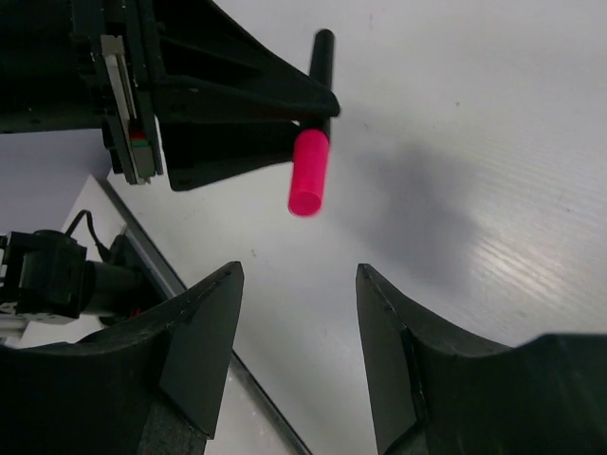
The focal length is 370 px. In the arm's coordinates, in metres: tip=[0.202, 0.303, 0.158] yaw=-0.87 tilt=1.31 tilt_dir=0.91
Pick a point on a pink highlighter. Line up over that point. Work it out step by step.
Pink highlighter: at (313, 142)
Where the gripper would land: (428, 312)
Gap right in the picture ~ 0.010 m (measured in the arm's xy plane; from this camera angle, the point appears left of the landing spot)
Gap up in the picture ~ 0.056 m
Picture right, in the arm's axes = (cos(yaw), sin(yaw)) = (cos(-0.87), sin(-0.87)) = (0.645, -0.764)
Picture up, in the arm's axes = (-sin(yaw), cos(yaw)) = (0.764, 0.645)
Move = gap right * picture right + gap up * picture up = 0.010 * (0.645, -0.764) + 0.056 * (0.764, 0.645) = (0.049, 0.028) m
Goal = tip + move = (0.202, 0.303) + (0.049, 0.028) = (0.251, 0.331) m
Distance to move = sqrt(0.049**2 + 0.028**2) = 0.056 m
Lined up already (within 0.02 m)? 0.056 >= 0.02, so no
